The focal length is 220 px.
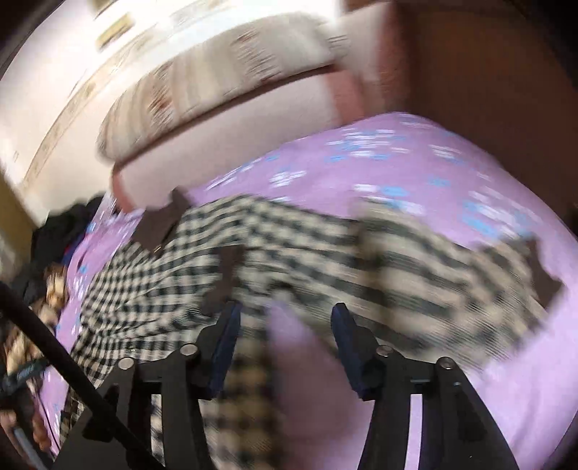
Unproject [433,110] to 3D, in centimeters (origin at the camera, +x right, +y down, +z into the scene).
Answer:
(36.9, -34.5, 37.9)

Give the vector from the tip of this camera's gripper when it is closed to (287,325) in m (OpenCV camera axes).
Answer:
(0.002, 0.037, 0.075)

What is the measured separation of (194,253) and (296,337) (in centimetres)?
21.2

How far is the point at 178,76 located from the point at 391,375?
27.52 inches

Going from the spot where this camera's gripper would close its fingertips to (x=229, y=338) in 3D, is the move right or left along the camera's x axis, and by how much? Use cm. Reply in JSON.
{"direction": "left", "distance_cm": 2.6}

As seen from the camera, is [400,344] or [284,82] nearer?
[400,344]

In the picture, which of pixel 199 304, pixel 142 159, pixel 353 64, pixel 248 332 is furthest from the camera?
pixel 142 159

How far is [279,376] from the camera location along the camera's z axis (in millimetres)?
170

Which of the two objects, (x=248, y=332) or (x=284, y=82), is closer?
(x=248, y=332)

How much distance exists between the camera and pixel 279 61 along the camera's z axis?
1.270 ft

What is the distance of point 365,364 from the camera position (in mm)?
70

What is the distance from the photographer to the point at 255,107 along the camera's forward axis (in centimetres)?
45.3

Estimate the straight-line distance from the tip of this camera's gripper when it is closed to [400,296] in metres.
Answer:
0.076

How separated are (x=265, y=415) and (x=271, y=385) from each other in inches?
1.16

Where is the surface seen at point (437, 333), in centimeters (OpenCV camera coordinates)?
(9.7, 5.4, 11.0)

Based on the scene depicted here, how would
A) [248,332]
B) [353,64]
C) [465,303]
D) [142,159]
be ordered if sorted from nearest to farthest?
[465,303] < [248,332] < [353,64] < [142,159]

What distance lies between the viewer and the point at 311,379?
0.160 m

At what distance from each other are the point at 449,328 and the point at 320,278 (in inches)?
5.43

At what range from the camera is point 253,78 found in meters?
0.403

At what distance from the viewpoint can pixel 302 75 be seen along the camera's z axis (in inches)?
16.75

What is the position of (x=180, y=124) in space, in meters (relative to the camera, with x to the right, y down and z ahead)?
(-0.262, -0.313, 0.452)

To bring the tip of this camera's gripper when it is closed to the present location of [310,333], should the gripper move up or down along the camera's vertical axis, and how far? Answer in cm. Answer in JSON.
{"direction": "down", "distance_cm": 4.0}

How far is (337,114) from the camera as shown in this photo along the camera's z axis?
1.568 feet

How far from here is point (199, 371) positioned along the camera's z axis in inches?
2.61

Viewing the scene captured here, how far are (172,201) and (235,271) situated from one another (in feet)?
0.875

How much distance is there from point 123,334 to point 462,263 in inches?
17.37

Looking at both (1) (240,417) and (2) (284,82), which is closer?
(1) (240,417)
